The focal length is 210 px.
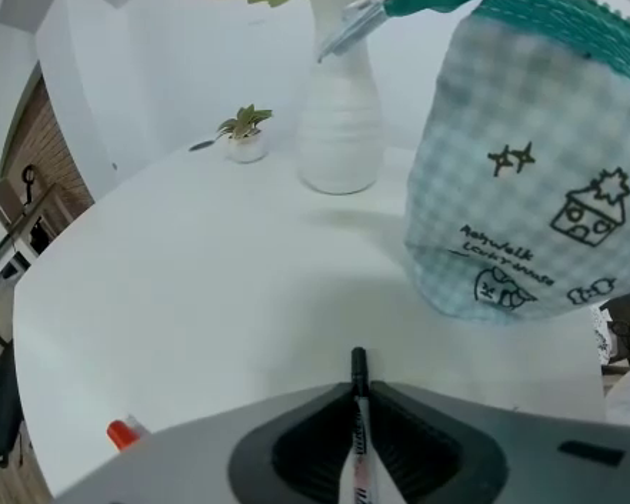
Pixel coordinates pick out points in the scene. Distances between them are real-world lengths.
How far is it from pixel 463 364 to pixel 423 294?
0.055 meters

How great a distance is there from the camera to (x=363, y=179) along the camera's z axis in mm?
239

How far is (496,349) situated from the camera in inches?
3.89

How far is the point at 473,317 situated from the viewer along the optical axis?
0.381 feet

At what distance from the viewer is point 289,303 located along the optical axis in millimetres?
145

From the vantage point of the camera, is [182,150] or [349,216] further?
[182,150]

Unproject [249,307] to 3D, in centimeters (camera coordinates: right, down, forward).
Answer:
(-4.6, 3.7, 14.6)

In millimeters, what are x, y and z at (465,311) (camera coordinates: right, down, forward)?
(98, 38, 117)

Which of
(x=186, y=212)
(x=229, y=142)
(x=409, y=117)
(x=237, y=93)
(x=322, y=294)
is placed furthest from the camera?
(x=237, y=93)

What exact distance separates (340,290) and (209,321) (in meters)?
0.094

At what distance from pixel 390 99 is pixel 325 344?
58.6cm

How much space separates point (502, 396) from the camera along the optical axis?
0.254ft

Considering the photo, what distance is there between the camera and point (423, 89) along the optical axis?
42.0 centimetres

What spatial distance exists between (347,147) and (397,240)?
0.105 meters

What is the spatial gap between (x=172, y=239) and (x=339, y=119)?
204 mm

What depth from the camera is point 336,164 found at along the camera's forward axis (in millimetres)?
219

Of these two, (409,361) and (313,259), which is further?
(313,259)

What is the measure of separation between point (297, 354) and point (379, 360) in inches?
1.88

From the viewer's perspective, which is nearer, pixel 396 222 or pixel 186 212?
pixel 396 222

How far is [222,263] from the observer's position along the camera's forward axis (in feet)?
0.599

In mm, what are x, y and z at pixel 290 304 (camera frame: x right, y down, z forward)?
(-17, 36, 145)

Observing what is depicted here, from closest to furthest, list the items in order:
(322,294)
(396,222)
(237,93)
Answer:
(322,294), (396,222), (237,93)

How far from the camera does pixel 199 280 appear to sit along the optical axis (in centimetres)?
17.1
